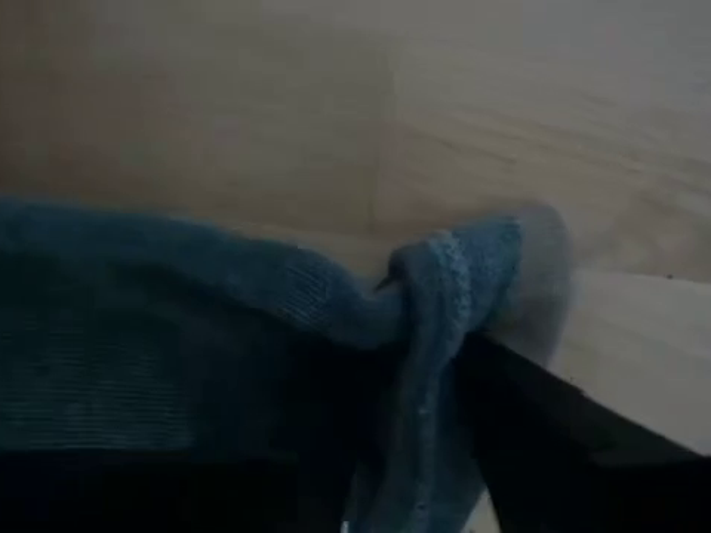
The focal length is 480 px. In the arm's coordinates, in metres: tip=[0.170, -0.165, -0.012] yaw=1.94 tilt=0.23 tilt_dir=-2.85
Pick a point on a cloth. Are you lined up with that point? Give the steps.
Cloth: at (454, 296)
Spot straight below the gripper: (409, 350)
Offset right in the image: about 0.006 m
Offset up in the image: about 0.017 m
Image right, in the arm's axes = (cos(yaw), sin(yaw)) = (cos(1.94), sin(1.94)) = (-0.361, 0.933)
Image up, in the arm's axes = (-sin(yaw), cos(yaw)) = (-0.933, -0.361)
Move = offset right * image right + offset up * image up = 0.006 * (-0.361, 0.933) + 0.017 * (-0.933, -0.361) = (-0.018, -0.001) m
Target = tip + move = (0.170, -0.165) + (-0.018, -0.001) = (0.152, -0.166) m
Distance to move = sqrt((-0.018)^2 + (-0.001)^2) = 0.018 m
Lined up (within 0.02 m)? 0.018 < 0.02, so yes
